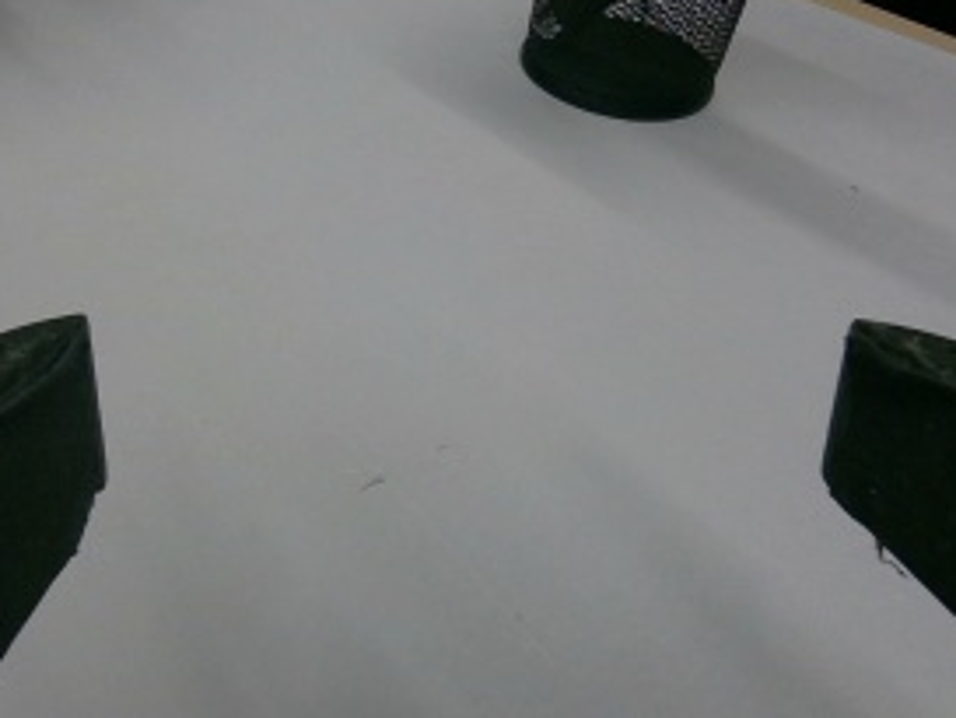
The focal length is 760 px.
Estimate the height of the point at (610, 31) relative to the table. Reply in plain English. It's 0.031 metres up.
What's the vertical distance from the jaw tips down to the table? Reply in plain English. I'd estimate 0.068 metres.
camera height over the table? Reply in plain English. The camera is at 0.149 metres.
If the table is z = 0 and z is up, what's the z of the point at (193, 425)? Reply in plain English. Its height is 0.000 metres.
